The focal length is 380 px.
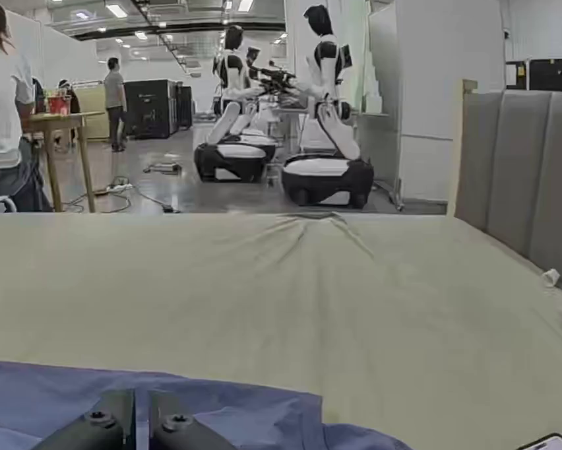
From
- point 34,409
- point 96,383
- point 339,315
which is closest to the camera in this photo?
point 34,409

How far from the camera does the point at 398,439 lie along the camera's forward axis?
0.30 metres

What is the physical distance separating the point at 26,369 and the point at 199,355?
19.3 cm

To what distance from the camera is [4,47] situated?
105.6 cm

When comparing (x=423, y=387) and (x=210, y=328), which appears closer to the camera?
(x=423, y=387)

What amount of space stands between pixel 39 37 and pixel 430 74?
6549 mm

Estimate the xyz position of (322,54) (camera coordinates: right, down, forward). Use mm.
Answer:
(368, -1209, 2590)

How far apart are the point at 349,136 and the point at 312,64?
1.976 ft

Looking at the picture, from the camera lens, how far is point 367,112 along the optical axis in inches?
130.02

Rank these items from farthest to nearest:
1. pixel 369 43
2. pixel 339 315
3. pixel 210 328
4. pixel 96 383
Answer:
pixel 369 43, pixel 339 315, pixel 210 328, pixel 96 383

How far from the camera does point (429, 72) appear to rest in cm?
273.4

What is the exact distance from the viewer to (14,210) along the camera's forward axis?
1.18 m

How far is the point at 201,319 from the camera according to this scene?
473 millimetres

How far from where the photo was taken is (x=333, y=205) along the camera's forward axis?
287.4cm

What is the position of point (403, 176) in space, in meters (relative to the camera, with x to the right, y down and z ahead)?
(1.006, -0.377, 2.997)

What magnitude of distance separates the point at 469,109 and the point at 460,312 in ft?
2.06

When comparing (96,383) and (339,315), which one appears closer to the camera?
(96,383)

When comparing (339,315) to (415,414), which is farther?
(339,315)

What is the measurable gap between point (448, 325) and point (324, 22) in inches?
107.06

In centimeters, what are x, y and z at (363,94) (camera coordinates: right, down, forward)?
(79.9, -115.4, 331.2)

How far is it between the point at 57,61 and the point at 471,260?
7531 mm

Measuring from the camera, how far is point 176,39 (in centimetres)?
678.3

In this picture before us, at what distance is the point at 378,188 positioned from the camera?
3.56m
